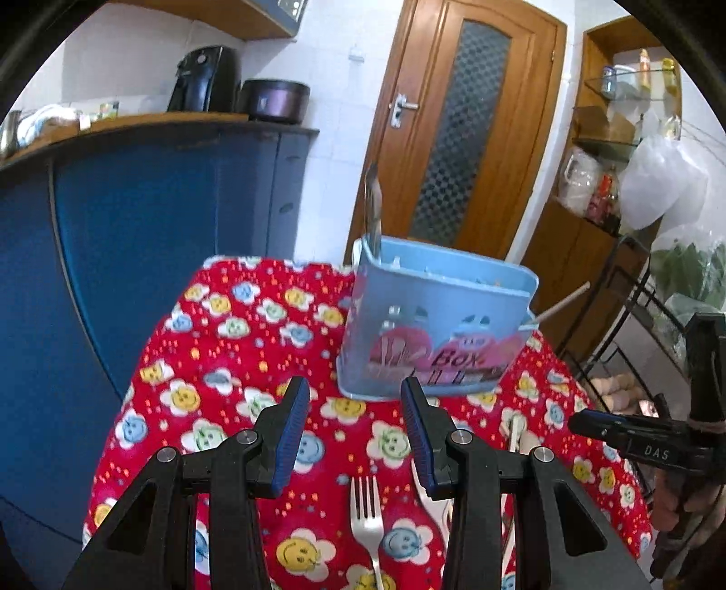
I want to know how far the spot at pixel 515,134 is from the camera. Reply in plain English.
The z-distance from the camera to the spot at pixel 515,134 is 102.6 cm.
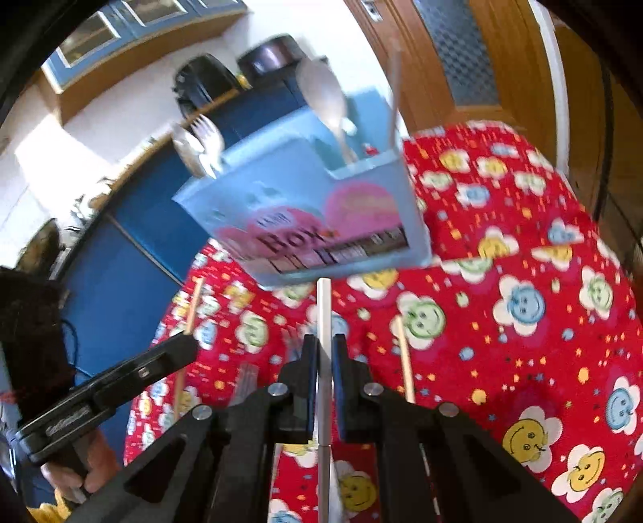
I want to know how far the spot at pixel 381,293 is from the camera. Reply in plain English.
The z-distance from the camera to the spot at pixel 381,293 is 18.2 cm.
